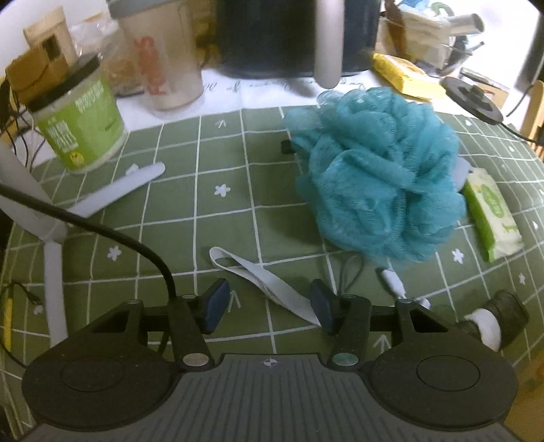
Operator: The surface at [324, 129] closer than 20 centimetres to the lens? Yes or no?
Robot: Yes.
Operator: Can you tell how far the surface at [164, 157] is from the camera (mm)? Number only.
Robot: 239
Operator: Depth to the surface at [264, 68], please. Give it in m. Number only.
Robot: 0.301
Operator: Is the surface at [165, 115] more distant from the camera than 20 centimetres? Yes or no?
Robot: Yes.
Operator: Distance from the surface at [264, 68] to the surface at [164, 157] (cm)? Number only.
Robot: 18.9
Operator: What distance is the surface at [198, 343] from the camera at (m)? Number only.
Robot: 0.067
